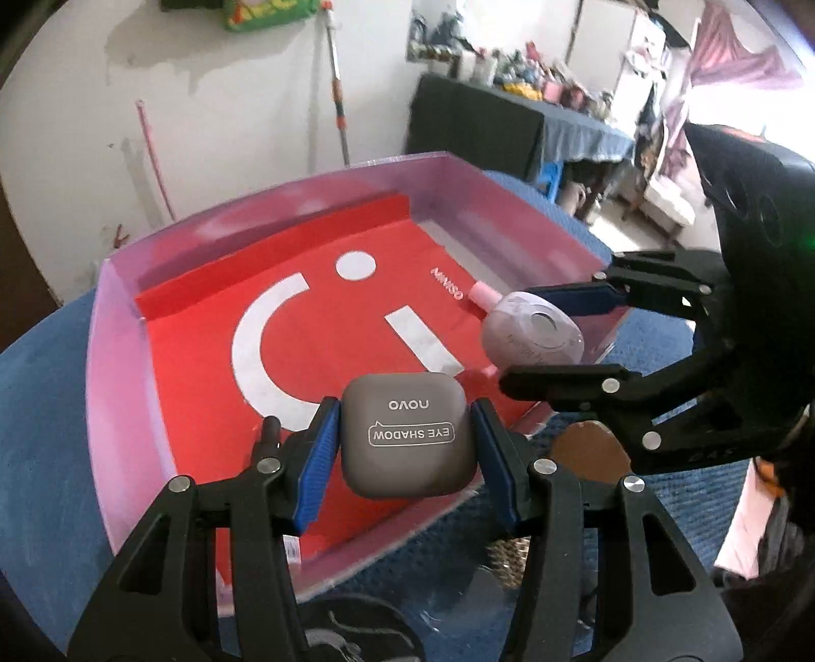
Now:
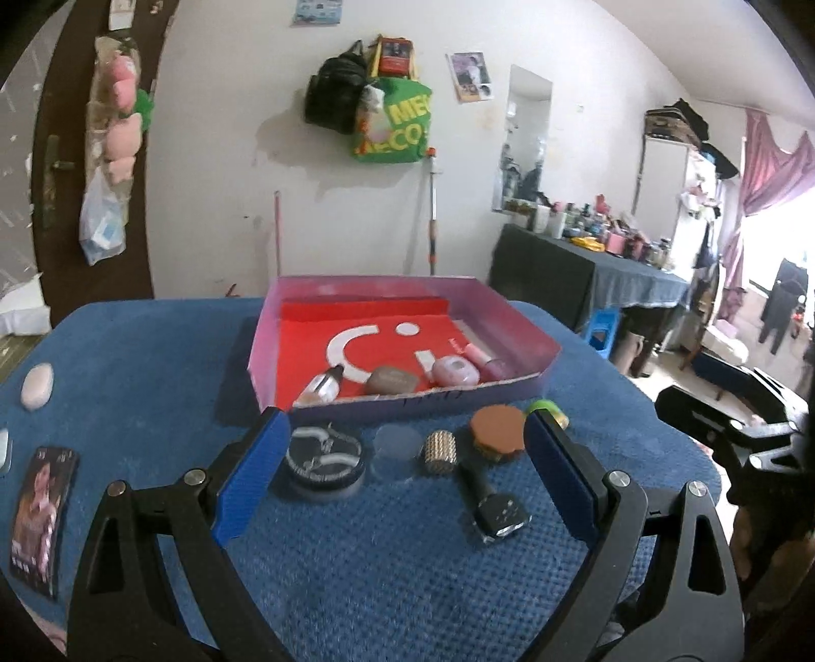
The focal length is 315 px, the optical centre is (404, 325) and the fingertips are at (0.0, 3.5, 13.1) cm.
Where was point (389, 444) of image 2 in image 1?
[456, 606]
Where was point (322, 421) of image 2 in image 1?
[317, 614]
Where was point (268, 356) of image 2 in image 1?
[134, 426]
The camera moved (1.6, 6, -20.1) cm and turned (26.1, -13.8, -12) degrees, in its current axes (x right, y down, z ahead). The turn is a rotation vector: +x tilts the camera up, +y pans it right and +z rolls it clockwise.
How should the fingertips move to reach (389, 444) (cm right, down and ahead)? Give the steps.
Same point in image 1: (456, 606)
Lens distortion: too large to triangulate
Estimated depth ≈ 22.3 cm
Right of the camera ≈ -1.1 cm
Down from the camera ≈ 8.9 cm
From the fingertips = (right, down, depth) − fingertips = (-1.1, 8.9, 22.3) − (0.0, 3.5, 13.1) = (-1.1, 5.4, 9.2) cm
Between the fingers? no
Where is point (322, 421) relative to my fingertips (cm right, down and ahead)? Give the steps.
Same point in image 1: (317, 614)
Lens distortion: too large to triangulate
Estimated depth ≈ 23.8 cm
Right of the camera ≈ -6.6 cm
Down from the camera ≈ 7.7 cm
From the fingertips = (right, down, depth) − fingertips = (-6.6, 7.7, 23.8) − (0.0, 3.5, 13.1) = (-6.6, 4.2, 10.7) cm
Between the fingers? no
